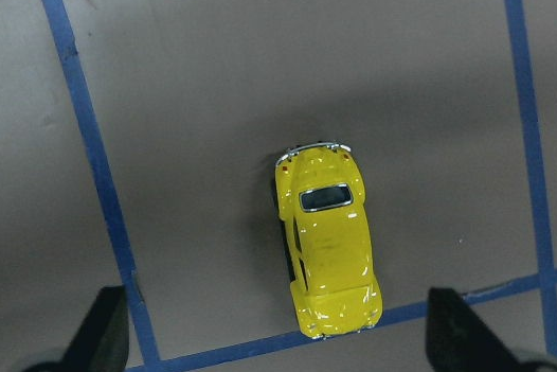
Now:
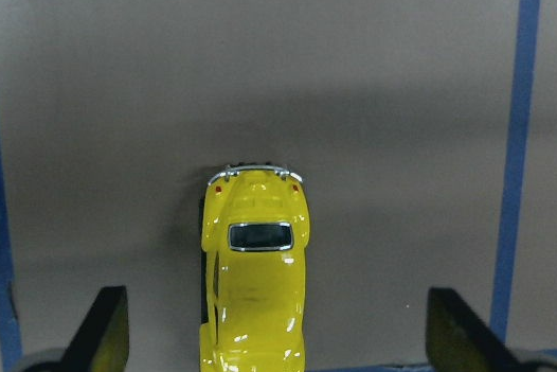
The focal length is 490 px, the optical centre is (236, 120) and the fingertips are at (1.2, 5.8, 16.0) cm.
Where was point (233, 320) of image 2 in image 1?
[316, 267]
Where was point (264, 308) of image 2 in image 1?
[340, 255]
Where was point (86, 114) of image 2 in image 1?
[170, 132]
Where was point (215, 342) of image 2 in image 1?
[305, 290]
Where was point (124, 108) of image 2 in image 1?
[199, 122]
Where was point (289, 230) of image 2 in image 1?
[347, 189]
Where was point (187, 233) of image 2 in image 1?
[266, 209]
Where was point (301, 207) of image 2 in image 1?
[353, 171]
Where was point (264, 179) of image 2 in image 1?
[319, 154]
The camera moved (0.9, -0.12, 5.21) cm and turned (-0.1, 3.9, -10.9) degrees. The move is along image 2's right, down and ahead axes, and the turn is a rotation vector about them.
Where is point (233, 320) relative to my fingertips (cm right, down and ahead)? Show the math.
Match in image 1: (316, 267)
Lens distortion: small
With the camera's turn undone = (316, 267) rotated by (0.1, -3.9, 10.9) degrees = (253, 274)
Disparity in y = 274 − 320 = -46 px
Pixels from centre = 274 − 120 = 154 px
Depth = (focal length × move down − pixels from centre × move ahead) / disparity = (490 × (-0.12) − 154 × 5.21) / (-46) = (-58.8 − 802.34) / (-46) = -861.14 / (-46) = 18.7 cm
Right of the camera = (x − centre x) × depth / focal length = (233 − 236) × 18.7 / 490 = -0.1 cm
Down from the camera = (y − centre y) × depth / focal length = (320 − 120) × 18.7 / 490 = 7.6 cm
Offset = (right, down, depth) − fingertips = (-0.1, 7.6, 18.7) − (1.2, 5.8, 16.0) = (-1.3, 1.8, 2.7) cm
Would the fingertips close on that exact spot? no
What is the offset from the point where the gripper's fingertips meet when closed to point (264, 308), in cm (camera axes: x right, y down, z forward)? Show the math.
Match in image 1: (340, 255)
Lens distortion: small
With the camera's turn undone = (340, 255) rotated by (0.1, -3.9, 10.9) degrees = (279, 267)
Disparity in y = 267 − 308 = -41 px
Pixels from centre = 267 − 120 = 147 px
Depth = (focal length × move down − pixels from centre × move ahead) / disparity = (490 × (-0.12) − 147 × 5.21) / (-41) = (-58.8 − 765.87) / (-41) = -824.67 / (-41) = 20.1 cm
Right of the camera = (x − centre x) × depth / focal length = (264 − 236) × 20.1 / 490 = 1.1 cm
Down from the camera = (y − centre y) × depth / focal length = (308 − 120) × 20.1 / 490 = 7.7 cm
Offset = (right, down, depth) − fingertips = (1.1, 7.7, 20.1) − (1.2, 5.8, 16.0) = (-0.1, 1.9, 4.1) cm
Would the fingertips close on that exact spot? no
